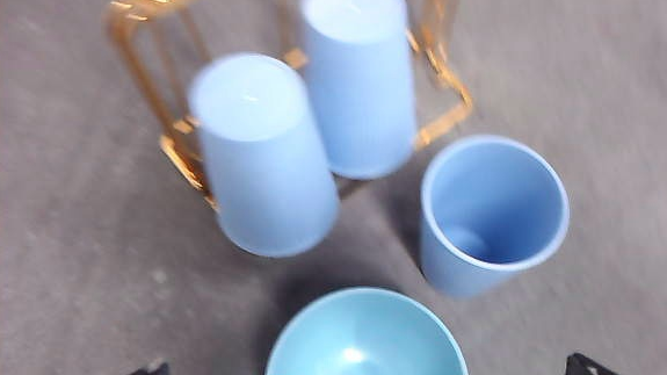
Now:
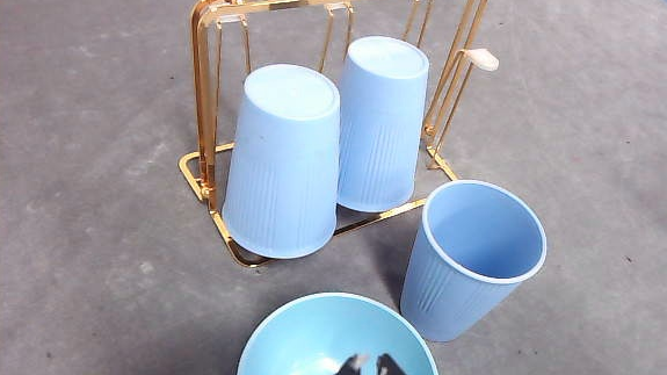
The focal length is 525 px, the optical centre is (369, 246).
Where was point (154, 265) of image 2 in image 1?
[167, 272]
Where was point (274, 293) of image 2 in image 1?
[291, 277]
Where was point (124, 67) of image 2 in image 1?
[80, 38]
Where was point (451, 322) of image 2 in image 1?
[474, 289]
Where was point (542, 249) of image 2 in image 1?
[563, 211]
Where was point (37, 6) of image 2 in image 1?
out of view
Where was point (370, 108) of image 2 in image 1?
[347, 80]
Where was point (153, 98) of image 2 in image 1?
[119, 70]
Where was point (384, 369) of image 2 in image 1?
on the gripper
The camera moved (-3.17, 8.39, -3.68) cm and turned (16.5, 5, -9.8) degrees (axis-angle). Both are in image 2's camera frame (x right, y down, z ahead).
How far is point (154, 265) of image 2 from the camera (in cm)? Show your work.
Match in image 1: (167, 272)
Lens distortion: small
Without the rotation = (167, 272) rotated by (-16.5, -5, 9.8) degrees = (86, 390)
Parallax in y = 390 − 265 = 125 px
Pixels from centre = 390 − 246 = 144 px
Depth = (focal length × move down − pixels from centre × move ahead) ÷ parallax = (525 × 8.39 − 144 × (-3.68)) ÷ 125 = (4404.75 − (-529.92)) ÷ 125 = 4934.67 ÷ 125 = 39.5 cm
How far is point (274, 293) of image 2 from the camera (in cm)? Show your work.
Match in image 1: (291, 277)
Lens distortion: small
Without the rotation = (291, 277) rotated by (-16.5, -5, 9.8) degrees = (219, 418)
Parallax in y = 418 − 293 = 125 px
Pixels from centre = 418 − 246 = 172 px
Depth = (focal length × move down − pixels from centre × move ahead) ÷ parallax = (525 × 8.39 − 172 × (-3.68)) ÷ 125 = (4404.75 − (-632.96)) ÷ 125 = 5037.71 ÷ 125 = 40.3 cm
